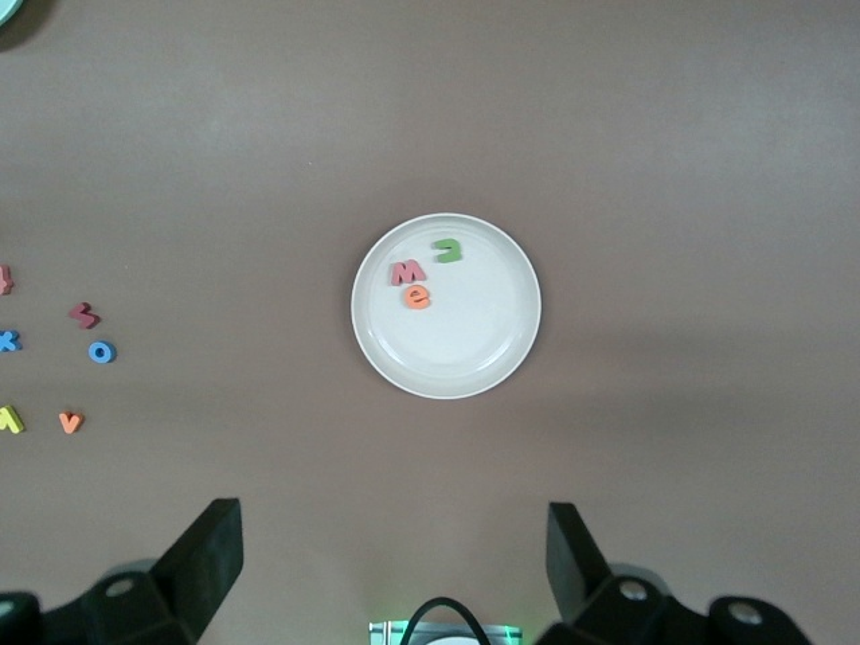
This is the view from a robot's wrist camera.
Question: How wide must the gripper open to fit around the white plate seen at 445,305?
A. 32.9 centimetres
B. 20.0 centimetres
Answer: B

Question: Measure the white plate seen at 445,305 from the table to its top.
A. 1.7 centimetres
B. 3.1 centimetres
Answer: A

